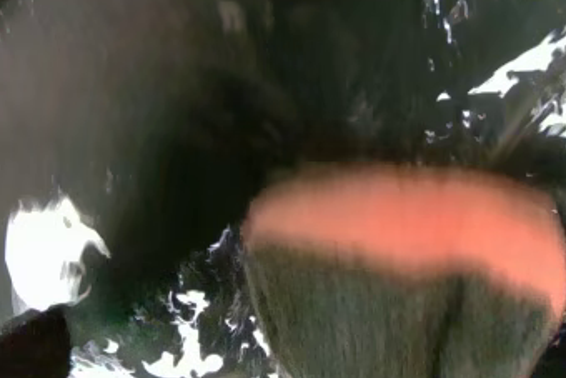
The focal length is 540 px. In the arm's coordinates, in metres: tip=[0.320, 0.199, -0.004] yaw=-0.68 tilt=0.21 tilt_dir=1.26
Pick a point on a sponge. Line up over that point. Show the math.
Sponge: at (403, 233)
Spot straight below the gripper: (316, 334)
Gap right in the image ~ 0.014 m
Gap up in the image ~ 0.024 m
Image right, in the arm's axes = (cos(yaw), sin(yaw)) = (cos(-0.68), sin(-0.68)) = (0.778, -0.629)
Image up, in the arm's axes = (-sin(yaw), cos(yaw)) = (0.629, 0.778)
Move = gap right * image right + gap up * image up = 0.014 * (0.778, -0.629) + 0.024 * (0.629, 0.778) = (0.026, 0.010) m
Goal = tip + move = (0.320, 0.199) + (0.026, 0.010) = (0.346, 0.209) m
Length of the move = sqrt(0.026**2 + 0.010**2) = 0.028 m
Lined up before moving (within 0.02 m)? 0.028 >= 0.02, so no
